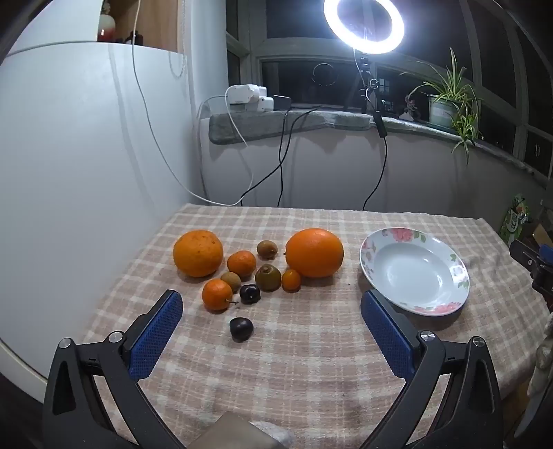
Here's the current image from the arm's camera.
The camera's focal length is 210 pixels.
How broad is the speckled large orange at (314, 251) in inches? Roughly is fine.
3
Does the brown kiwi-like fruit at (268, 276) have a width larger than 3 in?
No.
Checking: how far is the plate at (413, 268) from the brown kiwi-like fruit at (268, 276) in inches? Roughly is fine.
9
